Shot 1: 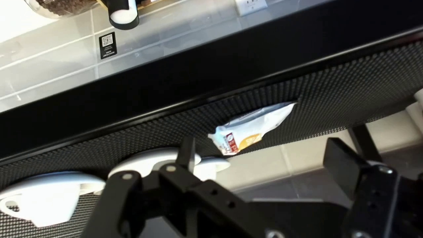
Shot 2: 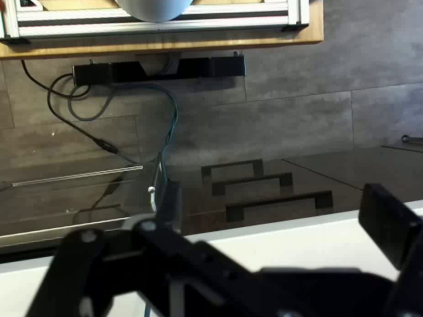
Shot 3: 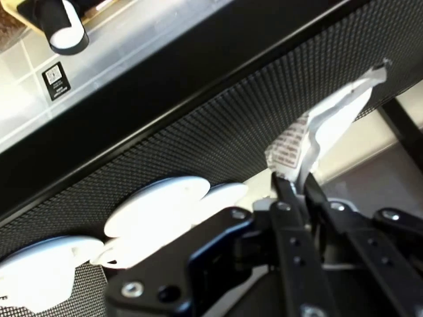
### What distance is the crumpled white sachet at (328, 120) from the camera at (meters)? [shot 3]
Roughly 0.149 meters from the viewpoint.

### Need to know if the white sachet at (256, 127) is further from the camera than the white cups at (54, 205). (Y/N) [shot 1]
N

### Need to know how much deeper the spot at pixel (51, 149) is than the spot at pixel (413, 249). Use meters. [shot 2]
1.197 meters behind.

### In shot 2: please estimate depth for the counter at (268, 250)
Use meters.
It's 0.546 meters away.

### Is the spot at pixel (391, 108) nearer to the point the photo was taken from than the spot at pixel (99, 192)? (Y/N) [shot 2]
N

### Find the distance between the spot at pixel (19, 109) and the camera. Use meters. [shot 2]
Approximately 1.257 meters.

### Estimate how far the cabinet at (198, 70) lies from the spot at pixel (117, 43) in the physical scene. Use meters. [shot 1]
About 0.563 meters.

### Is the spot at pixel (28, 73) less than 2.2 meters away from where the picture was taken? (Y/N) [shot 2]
Y

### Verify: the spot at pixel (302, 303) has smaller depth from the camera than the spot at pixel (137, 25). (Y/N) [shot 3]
Y

